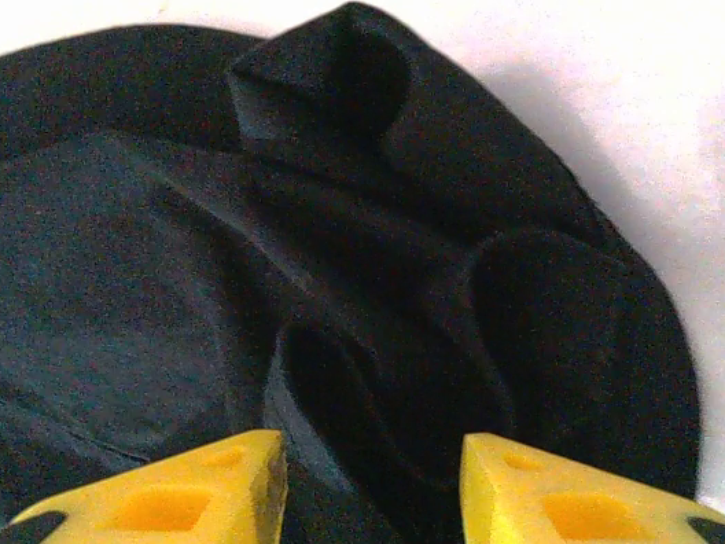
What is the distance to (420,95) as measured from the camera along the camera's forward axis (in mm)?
113

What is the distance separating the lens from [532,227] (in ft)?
0.370

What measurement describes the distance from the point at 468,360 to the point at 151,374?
0.385 ft

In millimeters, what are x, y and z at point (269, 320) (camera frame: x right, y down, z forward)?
(-26, 14, 151)

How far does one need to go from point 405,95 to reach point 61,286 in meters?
0.150

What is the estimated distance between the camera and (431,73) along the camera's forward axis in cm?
11.3

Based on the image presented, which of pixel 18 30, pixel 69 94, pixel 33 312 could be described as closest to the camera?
pixel 69 94

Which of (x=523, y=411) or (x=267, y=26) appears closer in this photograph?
(x=523, y=411)

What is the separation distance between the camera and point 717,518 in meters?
0.064

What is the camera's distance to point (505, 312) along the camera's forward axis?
0.112m

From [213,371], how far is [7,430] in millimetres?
147

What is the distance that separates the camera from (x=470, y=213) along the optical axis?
11.7 cm

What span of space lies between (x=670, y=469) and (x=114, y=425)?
0.183 meters

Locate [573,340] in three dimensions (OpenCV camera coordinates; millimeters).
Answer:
(43, 14, 110)

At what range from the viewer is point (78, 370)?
0.204m

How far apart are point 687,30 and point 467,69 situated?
0.152 feet

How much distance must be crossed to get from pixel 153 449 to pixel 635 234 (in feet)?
0.565

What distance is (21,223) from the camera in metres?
0.193

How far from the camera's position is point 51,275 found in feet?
0.644

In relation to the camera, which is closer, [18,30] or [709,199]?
[709,199]

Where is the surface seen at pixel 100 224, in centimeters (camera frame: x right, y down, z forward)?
(-8.5, -1.5, 17.6)

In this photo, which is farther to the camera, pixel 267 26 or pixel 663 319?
pixel 267 26

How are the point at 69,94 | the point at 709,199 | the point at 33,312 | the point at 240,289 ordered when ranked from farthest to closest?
the point at 33,312
the point at 69,94
the point at 240,289
the point at 709,199
